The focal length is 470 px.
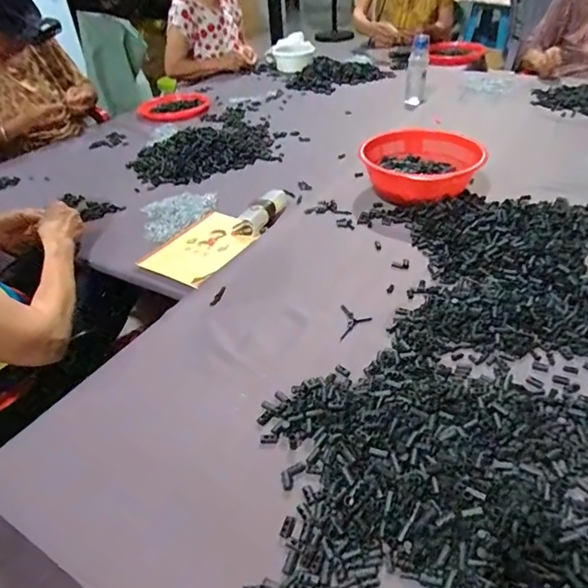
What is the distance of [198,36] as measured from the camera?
2071 mm

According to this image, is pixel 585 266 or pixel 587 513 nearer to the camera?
pixel 587 513

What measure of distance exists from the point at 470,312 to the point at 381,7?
2.221 m

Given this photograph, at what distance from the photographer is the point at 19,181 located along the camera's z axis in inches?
48.54

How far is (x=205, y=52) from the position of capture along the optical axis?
83.01 inches

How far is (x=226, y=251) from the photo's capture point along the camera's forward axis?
0.857 meters

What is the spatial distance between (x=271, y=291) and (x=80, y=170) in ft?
3.131

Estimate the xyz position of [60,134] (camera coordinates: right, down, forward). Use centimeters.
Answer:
(-76.6, -52.4, 154.9)

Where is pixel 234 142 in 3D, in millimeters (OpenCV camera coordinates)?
(-160, -407, 1262)

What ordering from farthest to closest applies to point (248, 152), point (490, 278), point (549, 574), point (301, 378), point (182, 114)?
1. point (182, 114)
2. point (248, 152)
3. point (490, 278)
4. point (301, 378)
5. point (549, 574)

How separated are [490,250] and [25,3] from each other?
1.490 m

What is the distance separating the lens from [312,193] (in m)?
1.039

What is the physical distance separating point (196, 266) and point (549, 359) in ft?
1.845

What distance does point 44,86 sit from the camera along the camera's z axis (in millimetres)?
1572

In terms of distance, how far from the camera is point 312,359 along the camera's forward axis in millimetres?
604

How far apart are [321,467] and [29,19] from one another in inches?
63.11

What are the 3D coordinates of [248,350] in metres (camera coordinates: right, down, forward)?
(-0.061, 0.076, 0.622)

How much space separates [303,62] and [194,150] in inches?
44.36

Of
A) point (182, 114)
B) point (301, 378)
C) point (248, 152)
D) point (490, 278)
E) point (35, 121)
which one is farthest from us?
point (182, 114)

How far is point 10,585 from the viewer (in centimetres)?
58.5

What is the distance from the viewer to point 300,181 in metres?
1.096

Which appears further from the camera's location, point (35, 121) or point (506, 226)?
point (35, 121)

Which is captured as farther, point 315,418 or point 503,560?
point 315,418
